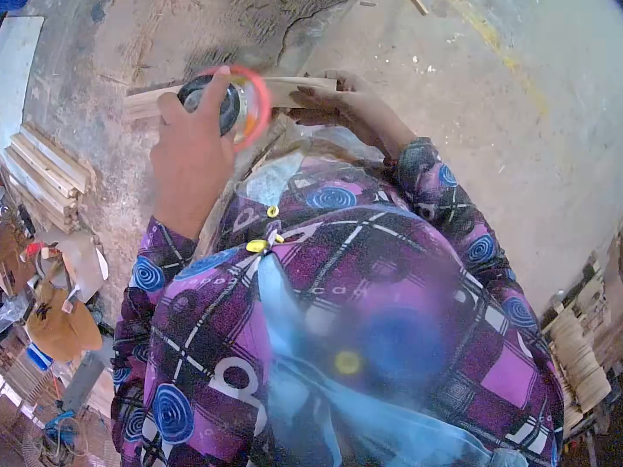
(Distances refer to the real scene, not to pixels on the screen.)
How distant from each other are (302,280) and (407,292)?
0.058m

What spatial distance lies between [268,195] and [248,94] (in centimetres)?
13.1

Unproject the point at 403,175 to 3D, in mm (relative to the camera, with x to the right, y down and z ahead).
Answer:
(105, -65, 283)

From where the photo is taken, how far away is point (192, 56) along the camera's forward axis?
0.290 meters

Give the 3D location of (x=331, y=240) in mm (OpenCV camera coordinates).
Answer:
(12, 4, 162)

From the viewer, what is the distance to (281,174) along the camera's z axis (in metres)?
0.296

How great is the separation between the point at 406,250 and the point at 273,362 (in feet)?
0.320

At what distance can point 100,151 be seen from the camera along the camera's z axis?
36.5 centimetres

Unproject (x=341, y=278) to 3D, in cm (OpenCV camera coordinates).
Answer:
(1.7, 2.5, 14.4)

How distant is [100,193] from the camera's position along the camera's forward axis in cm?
40.6

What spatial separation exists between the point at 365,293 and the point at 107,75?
0.501 metres

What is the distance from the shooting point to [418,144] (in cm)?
26.2

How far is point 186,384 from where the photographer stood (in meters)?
0.129

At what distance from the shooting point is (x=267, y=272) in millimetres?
156

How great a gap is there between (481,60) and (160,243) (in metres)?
1.457

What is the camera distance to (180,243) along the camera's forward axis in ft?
0.748

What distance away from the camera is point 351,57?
0.957 m
